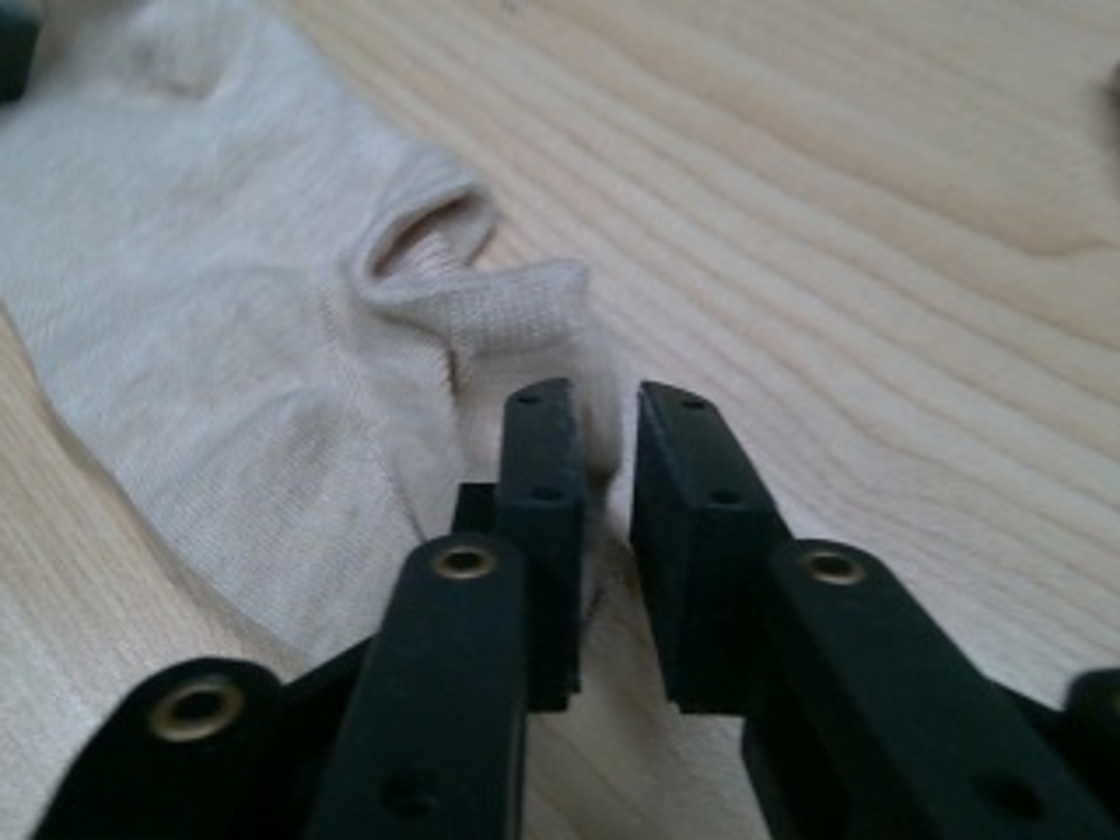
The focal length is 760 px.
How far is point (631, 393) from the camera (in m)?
0.111
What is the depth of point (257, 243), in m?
0.132
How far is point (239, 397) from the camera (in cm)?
10.8
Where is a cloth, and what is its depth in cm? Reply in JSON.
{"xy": [225, 236], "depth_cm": 13.4}
